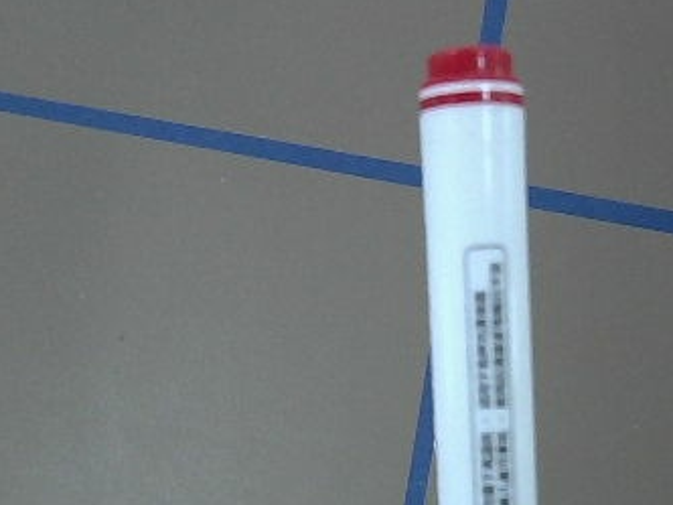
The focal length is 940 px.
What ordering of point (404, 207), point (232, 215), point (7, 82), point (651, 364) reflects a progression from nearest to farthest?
point (651, 364)
point (404, 207)
point (232, 215)
point (7, 82)

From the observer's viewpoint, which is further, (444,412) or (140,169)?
(140,169)

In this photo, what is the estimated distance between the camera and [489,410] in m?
0.127

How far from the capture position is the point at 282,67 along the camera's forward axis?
1.513 ft

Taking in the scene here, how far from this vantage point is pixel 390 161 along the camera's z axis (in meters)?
0.448

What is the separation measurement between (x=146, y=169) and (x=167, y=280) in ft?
0.188

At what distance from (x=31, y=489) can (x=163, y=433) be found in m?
0.095

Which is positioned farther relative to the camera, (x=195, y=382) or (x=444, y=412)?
(x=195, y=382)

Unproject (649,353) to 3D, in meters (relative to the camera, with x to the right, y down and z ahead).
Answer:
(0.142, 0.046, 0.415)

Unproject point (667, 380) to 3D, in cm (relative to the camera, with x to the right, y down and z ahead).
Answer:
(15.1, 5.8, 41.4)

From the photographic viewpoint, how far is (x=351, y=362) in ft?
1.532

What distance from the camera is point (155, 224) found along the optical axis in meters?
0.496

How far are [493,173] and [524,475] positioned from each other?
4.2cm

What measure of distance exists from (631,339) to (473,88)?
12.56 inches

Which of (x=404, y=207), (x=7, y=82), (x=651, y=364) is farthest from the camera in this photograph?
(x=7, y=82)

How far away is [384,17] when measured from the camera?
441 millimetres

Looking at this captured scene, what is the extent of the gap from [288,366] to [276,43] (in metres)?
0.158

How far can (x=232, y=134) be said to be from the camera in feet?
1.556

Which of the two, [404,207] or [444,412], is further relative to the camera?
[404,207]

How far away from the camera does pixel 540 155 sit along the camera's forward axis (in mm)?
423

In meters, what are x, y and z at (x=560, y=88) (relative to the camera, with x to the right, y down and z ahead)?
(0.099, -0.073, 0.416)

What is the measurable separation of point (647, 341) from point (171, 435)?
25.4 centimetres

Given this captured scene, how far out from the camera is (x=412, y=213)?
17.62 inches
